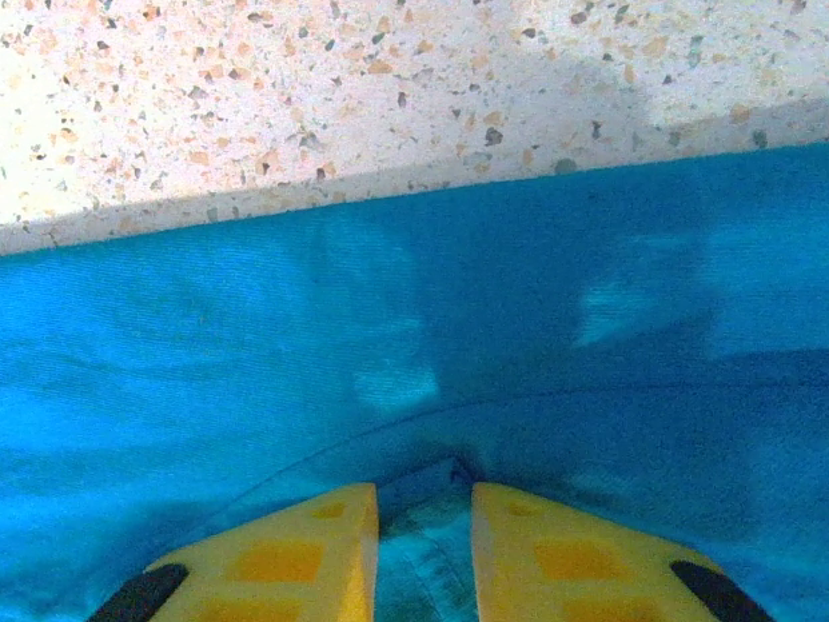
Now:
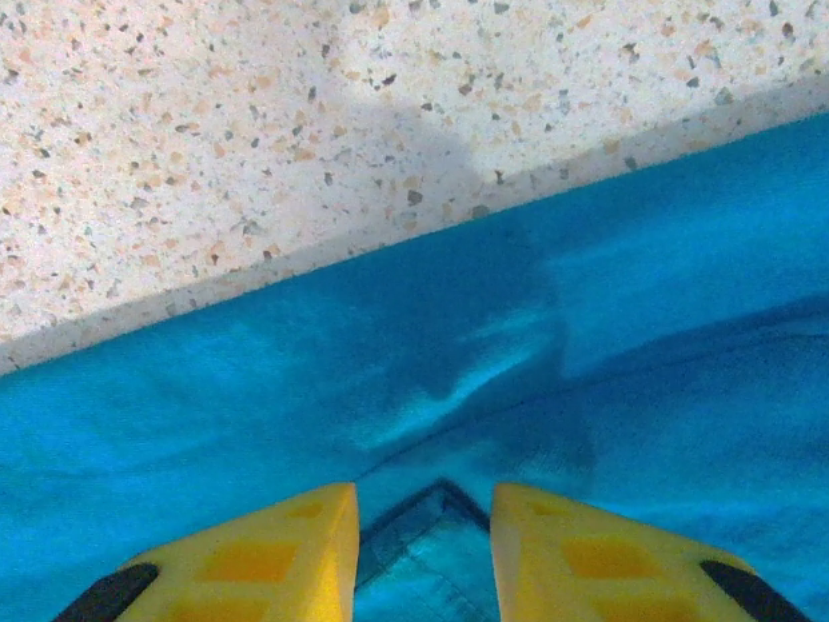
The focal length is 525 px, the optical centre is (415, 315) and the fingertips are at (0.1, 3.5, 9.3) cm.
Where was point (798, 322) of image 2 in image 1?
out of view
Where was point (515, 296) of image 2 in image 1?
[585, 271]
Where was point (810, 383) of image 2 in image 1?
out of view
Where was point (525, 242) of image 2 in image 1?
[611, 210]
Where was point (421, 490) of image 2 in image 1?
[432, 456]
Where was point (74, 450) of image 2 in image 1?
[92, 340]
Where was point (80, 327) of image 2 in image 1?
[120, 215]
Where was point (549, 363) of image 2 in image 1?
[605, 355]
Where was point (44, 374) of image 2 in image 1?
[75, 257]
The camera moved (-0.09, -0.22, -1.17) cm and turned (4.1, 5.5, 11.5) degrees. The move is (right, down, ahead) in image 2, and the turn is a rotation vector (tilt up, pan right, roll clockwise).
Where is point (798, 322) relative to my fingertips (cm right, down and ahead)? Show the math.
Match in image 1: out of view, so can't triangulate
Estimated depth: about 9.8 cm
Right of the camera = (x - centre x) * depth / focal length = (798 - 415) * 9.8 / 525 = 7.1 cm
Down from the camera = (y - centre y) * depth / focal length = (322 - 315) * 9.8 / 525 = 0.1 cm
From the fingertips = (right, down, depth) - fingertips = (7.1, 0.1, 9.8) - (0.1, 3.5, 9.3) = (7.0, -3.4, 0.5) cm
Is that point where the fingertips would close? no
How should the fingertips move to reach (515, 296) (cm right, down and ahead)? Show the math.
Match in image 1: (585, 271)
Lens distortion: small
Without the rotation = (585, 271) rotated by (-4.1, -5.5, -11.5) degrees = (522, 282)
Disparity in y = 282 - 296 = -14 px
Pixels from centre = 282 - 315 = -33 px
Depth = (focal length * move down - pixels from centre * move ahead) / disparity = (525 * (-0.22) - (-33) * (-1.17)) / (-14) = (-115.5 - 38.61) / (-14) = -154.11 / (-14) = 11.0 cm
Right of the camera = (x - centre x) * depth / focal length = (515 - 415) * 11.0 / 525 = 2.1 cm
Down from the camera = (y - centre y) * depth / focal length = (296 - 315) * 11.0 / 525 = -0.4 cm
From the fingertips = (right, down, depth) - fingertips = (2.1, -0.4, 11.0) - (0.1, 3.5, 9.3) = (2.0, -3.9, 1.7) cm
Is that point where the fingertips would close? no
